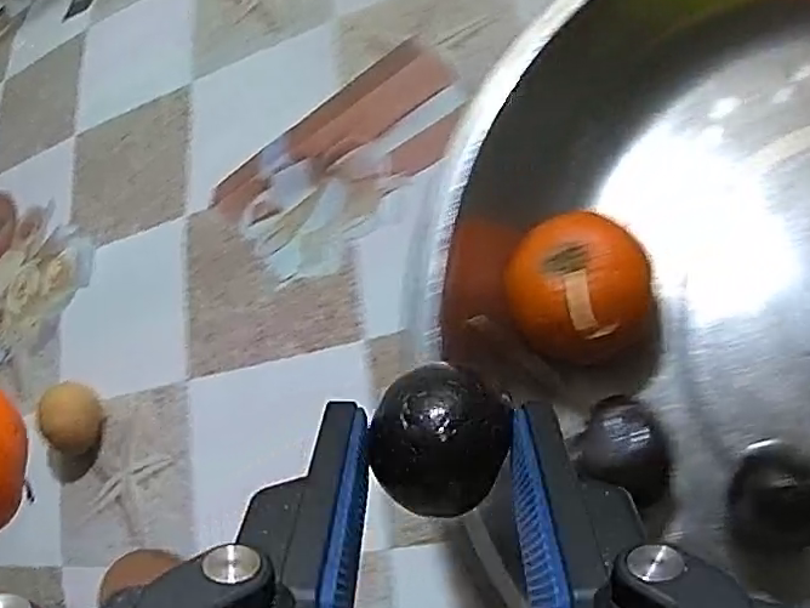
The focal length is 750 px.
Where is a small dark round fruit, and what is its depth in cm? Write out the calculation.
Pixel: (437, 450)
Edge pixels: (374, 413), (501, 467)
Span in the image = sqrt((501 - 374)^2 + (467 - 413)^2) = 138 px
True span ≈ 2.3 cm
Distance from the camera = focal length * true span / span in the image = 750 * 2.3 / 138 = 12.5 cm
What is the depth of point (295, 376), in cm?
22.2
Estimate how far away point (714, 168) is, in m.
0.20
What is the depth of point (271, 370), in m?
0.23
